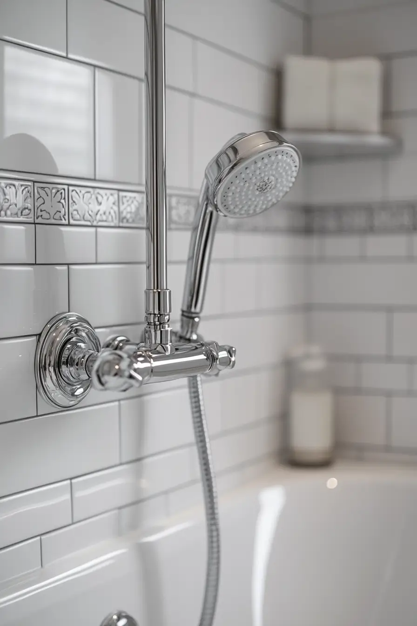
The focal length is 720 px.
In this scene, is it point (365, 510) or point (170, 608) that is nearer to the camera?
point (170, 608)

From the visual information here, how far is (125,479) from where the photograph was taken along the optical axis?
108cm

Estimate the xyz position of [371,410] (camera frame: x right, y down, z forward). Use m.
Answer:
(0.35, 0.21, 1.56)

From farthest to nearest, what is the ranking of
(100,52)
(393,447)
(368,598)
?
1. (393,447)
2. (368,598)
3. (100,52)

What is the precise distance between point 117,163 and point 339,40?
76 centimetres

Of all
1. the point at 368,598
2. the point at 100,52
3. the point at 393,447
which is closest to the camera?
the point at 100,52

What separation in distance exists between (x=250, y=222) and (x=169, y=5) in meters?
0.42

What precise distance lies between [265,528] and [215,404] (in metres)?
0.24

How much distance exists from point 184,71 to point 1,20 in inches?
15.7

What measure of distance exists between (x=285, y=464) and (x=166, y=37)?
0.88 m

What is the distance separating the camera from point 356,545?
135 cm

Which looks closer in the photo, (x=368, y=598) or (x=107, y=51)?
(x=107, y=51)

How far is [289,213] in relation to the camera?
1.53m

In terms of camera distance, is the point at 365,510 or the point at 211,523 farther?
the point at 365,510

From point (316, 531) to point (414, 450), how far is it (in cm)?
31

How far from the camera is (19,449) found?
2.96ft

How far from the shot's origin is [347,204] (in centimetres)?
156

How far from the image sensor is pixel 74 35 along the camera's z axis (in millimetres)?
955

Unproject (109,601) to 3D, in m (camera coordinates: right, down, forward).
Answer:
(-0.13, 0.39, 0.98)

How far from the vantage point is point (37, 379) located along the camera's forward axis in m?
0.92

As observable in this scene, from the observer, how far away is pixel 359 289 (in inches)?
61.5

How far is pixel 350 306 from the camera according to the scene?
157cm

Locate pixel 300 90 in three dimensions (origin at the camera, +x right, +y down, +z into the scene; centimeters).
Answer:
(18, -44, 141)
